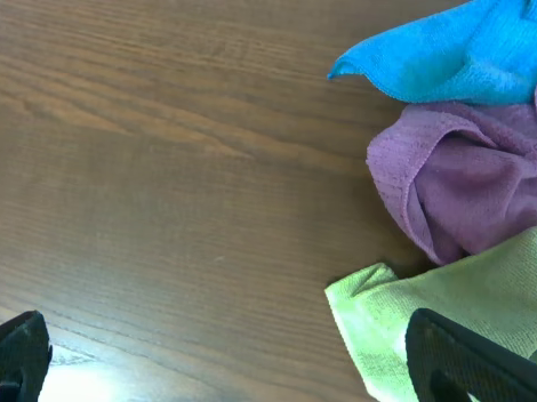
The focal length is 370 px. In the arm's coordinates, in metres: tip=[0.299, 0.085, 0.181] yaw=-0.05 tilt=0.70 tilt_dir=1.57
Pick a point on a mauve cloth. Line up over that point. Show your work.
Mauve cloth: pixel (480, 169)
Spot straight below the gripper: (231, 319)
Gap right in the picture ≈ 0.171 m
Gap up in the picture ≈ 0.101 m
Picture right, in the arm's axes = (cos(yaw), sin(yaw)) = (cos(-0.05), sin(-0.05)) = (0.999, -0.050)
Picture up, in the arm's axes = (-sin(yaw), cos(yaw)) = (0.050, 0.999)
Move = gap right × picture right + gap up × picture up = 0.171 × (0.999, -0.050) + 0.101 × (0.050, 0.999) = (0.176, 0.092) m
Target = tip + move = (0.299, 0.085) + (0.176, 0.092) = (0.475, 0.177) m
Distance to move = √(0.176² + 0.092²) = 0.199 m
Lined up before the move (within 0.02 m)? 0.199 ≥ 0.02, so no
